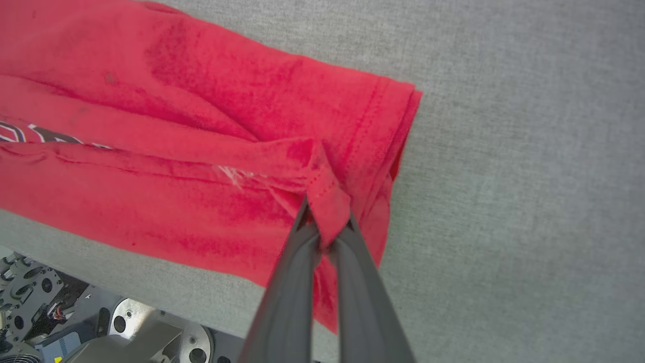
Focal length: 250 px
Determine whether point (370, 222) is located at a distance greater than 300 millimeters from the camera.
no
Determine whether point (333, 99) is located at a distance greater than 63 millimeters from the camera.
yes
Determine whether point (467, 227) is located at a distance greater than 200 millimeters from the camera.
no
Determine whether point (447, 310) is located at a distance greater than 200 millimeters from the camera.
no
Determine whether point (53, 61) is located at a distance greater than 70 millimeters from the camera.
yes
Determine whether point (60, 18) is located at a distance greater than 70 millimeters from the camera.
yes
